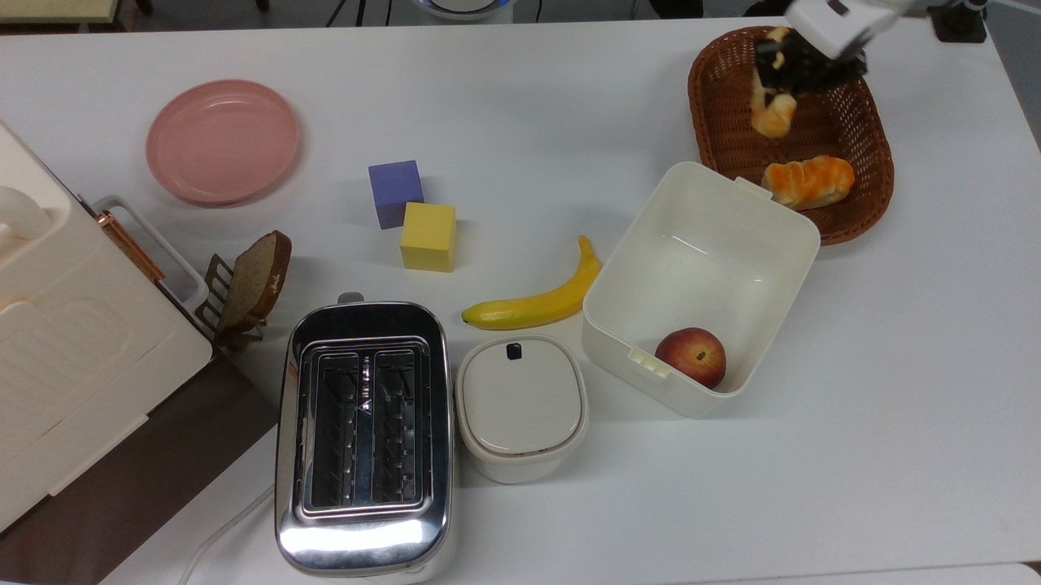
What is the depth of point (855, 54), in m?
0.74
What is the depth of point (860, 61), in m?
0.80
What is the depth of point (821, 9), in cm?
66.8
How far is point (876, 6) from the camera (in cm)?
66.3
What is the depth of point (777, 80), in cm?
83.3
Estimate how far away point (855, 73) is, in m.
0.81
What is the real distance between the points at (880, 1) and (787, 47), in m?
0.12
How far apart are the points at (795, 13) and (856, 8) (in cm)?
5.3
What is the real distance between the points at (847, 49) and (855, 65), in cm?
8.2
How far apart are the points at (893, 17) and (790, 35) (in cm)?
11.4
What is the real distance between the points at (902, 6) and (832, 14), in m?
0.07
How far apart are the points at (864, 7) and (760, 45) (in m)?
0.14
